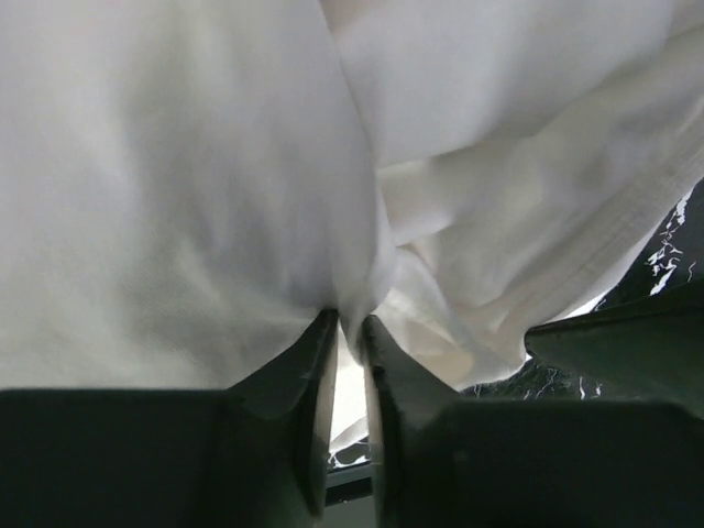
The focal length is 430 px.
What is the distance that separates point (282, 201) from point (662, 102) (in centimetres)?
11.3

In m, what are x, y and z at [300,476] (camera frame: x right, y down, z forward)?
(-0.008, 0.031, 0.064)

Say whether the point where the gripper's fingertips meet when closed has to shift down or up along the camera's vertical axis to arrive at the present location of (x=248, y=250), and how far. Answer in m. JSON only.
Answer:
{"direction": "up", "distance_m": 0.024}

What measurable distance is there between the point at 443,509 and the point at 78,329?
0.359 ft

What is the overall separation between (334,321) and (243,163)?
5.7cm

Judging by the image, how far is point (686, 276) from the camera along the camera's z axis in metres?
0.210

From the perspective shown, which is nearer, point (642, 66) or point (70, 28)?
point (70, 28)

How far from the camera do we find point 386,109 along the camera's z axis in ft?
0.328

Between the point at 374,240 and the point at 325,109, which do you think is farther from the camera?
the point at 374,240

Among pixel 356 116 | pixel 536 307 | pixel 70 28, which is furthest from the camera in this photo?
pixel 536 307

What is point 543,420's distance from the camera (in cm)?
3.3

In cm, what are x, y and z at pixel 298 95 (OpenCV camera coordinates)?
(-1.2, -3.7, 9.1)

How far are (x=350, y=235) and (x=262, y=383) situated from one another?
1.82 inches

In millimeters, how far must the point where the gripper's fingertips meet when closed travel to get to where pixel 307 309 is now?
25

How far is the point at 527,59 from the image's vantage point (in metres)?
0.102

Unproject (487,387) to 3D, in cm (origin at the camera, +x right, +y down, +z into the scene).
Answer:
(7.3, 6.5, 23.1)

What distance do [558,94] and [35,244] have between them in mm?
135

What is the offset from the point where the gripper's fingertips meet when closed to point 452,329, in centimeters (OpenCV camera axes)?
(3.7, 0.3, 0.4)

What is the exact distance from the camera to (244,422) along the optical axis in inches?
1.60

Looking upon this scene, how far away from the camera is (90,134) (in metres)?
0.087

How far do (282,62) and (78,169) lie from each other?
0.161 ft

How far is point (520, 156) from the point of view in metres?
0.129

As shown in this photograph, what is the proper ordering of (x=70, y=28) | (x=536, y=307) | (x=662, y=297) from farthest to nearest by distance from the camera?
(x=536, y=307)
(x=662, y=297)
(x=70, y=28)

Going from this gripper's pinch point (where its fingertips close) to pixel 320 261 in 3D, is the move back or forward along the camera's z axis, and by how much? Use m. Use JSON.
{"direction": "back", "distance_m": 0.031}

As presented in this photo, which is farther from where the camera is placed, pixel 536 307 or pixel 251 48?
pixel 536 307

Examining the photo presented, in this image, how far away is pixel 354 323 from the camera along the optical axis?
13.4 centimetres

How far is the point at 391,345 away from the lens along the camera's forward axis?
0.110m
